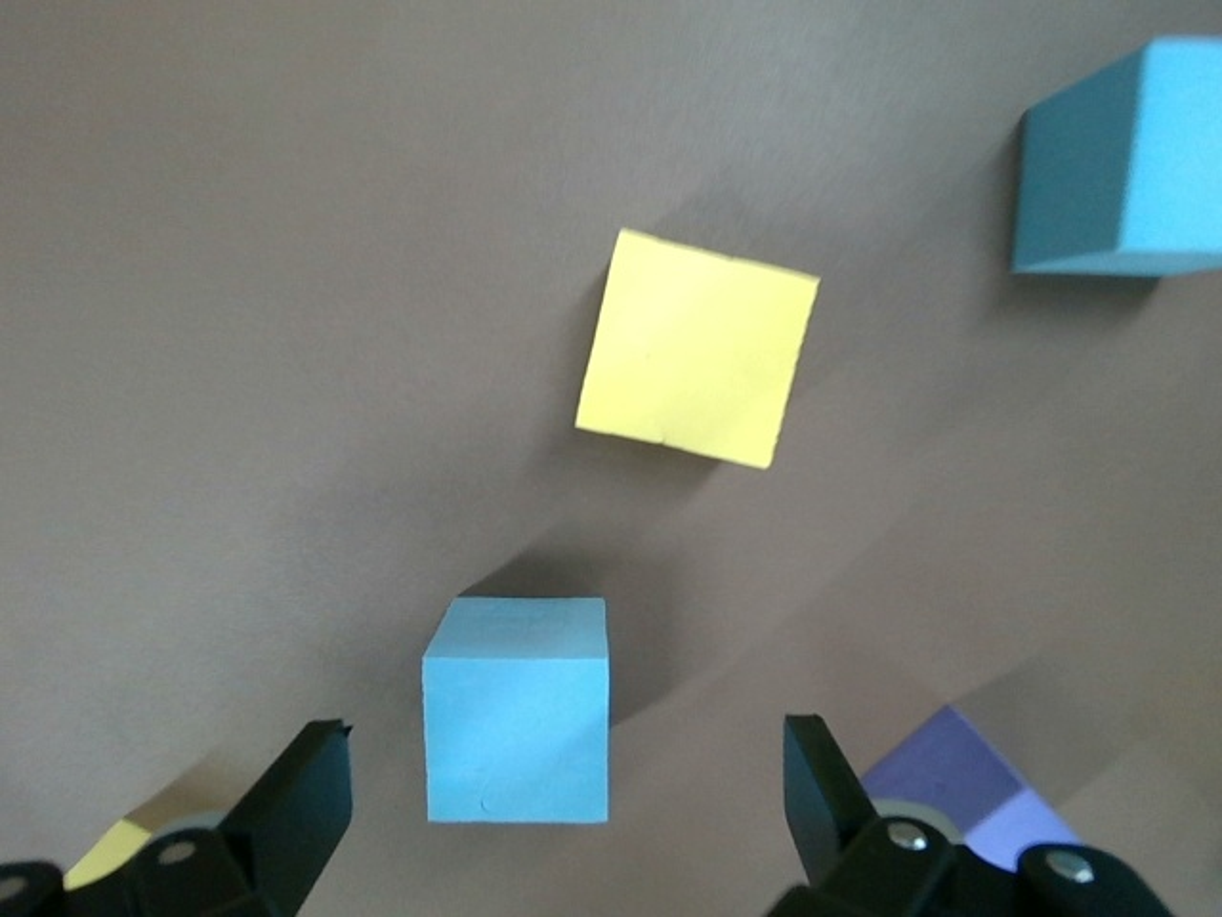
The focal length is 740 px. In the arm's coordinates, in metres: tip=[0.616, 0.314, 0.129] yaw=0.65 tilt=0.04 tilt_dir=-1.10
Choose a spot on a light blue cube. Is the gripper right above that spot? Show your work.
Light blue cube: pixel (516, 667)
Going straight down, the gripper lands at: (587, 560)
Offset right in the image ≈ -0.021 m
Offset up in the image ≈ -0.017 m
Image right, in the arm's axes = (cos(yaw), sin(yaw)) = (cos(0.65), sin(0.65)) = (0.796, 0.605)
Image up, in the arm's axes = (-sin(yaw), cos(yaw)) = (-0.605, 0.796)
Move = offset right × image right + offset up × image up = -0.021 × (0.796, 0.605) + (-0.017) × (-0.605, 0.796) = (-0.006, -0.026) m
Goal = tip + move = (0.616, 0.314) + (-0.006, -0.026) = (0.610, 0.288) m
Length of the move = √((-0.006)² + (-0.026)²) = 0.027 m
Lined up (within 0.02 m)? 0.027 ≥ 0.02, so no
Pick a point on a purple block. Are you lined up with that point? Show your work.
Purple block: pixel (944, 768)
Going straight down, the gripper lands at: (587, 560)
Offset right in the image ≈ 0.139 m
Offset up in the image ≈ -0.080 m
Image right, in the arm's axes = (cos(yaw), sin(yaw)) = (cos(0.65), sin(0.65)) = (0.796, 0.605)
Image up, in the arm's axes = (-sin(yaw), cos(yaw)) = (-0.605, 0.796)
Move = offset right × image right + offset up × image up = 0.139 × (0.796, 0.605) + (-0.080) × (-0.605, 0.796) = (0.159, 0.020) m
Goal = tip + move = (0.616, 0.314) + (0.159, 0.020) = (0.775, 0.334) m
Length of the move = √(0.159² + 0.020²) = 0.160 m
Lined up (within 0.02 m)? 0.160 ≥ 0.02, so no
